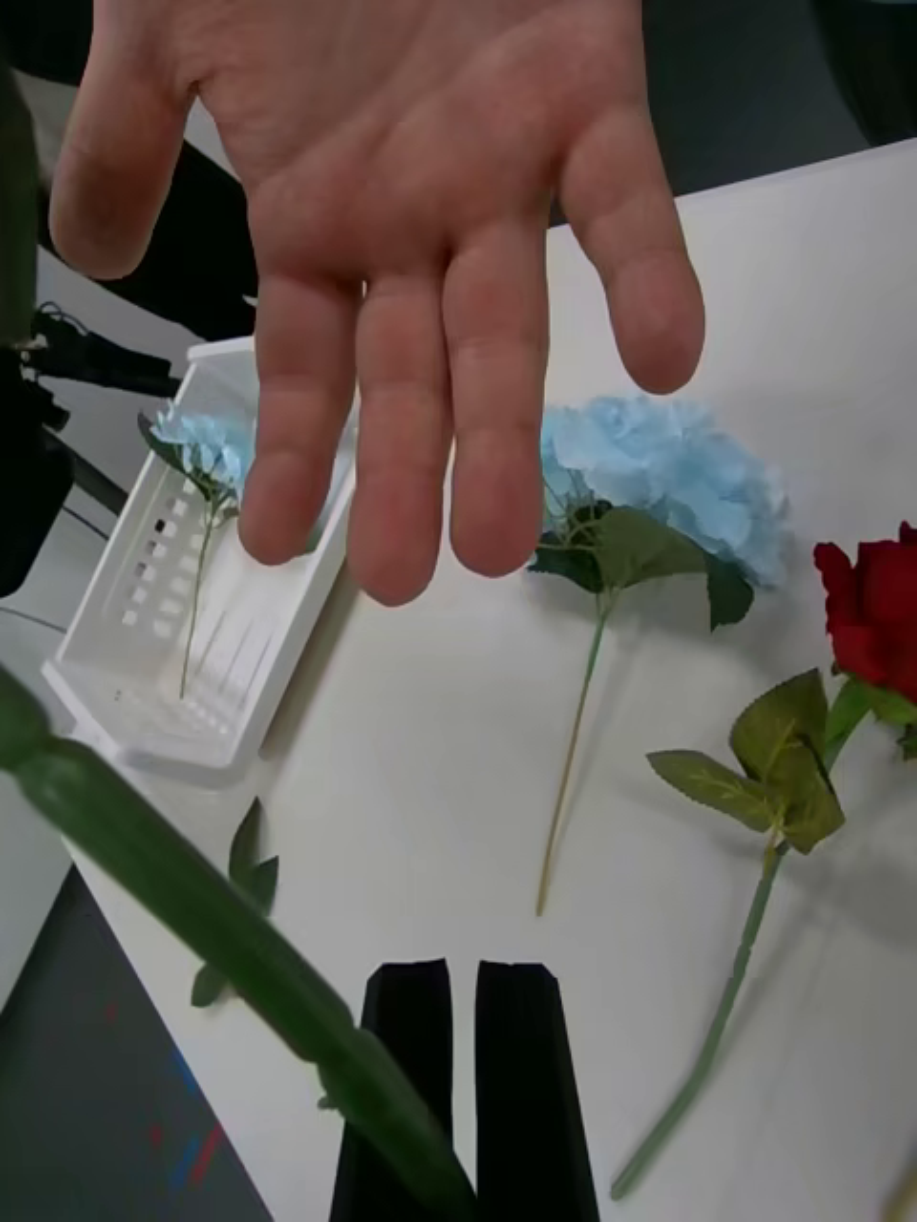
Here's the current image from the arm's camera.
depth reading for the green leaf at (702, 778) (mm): 316
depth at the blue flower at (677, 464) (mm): 350
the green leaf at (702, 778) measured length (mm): 55
